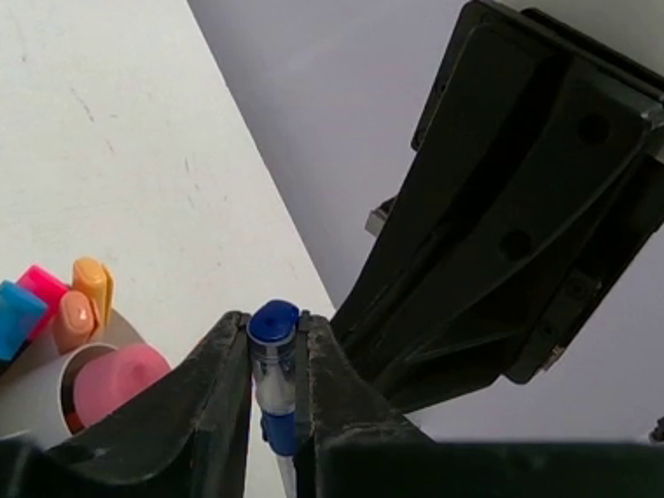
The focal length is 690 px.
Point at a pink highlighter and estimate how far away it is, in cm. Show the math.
Location: (124, 373)
Edges: (72, 407), (156, 349)
Apparent size = √((156 - 72)² + (407 - 349)²) = 102 px
Actual size ≈ 4.7 cm
Distance = focal length × actual size / apparent size = 690 × 4.7 / 102 = 31.8 cm
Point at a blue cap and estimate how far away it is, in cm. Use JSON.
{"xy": [7, 317], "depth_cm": 32.6}
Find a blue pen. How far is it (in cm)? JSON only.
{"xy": [271, 329], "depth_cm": 13.2}
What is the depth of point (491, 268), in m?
0.174
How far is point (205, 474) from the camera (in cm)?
8.2
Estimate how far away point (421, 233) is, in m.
0.181
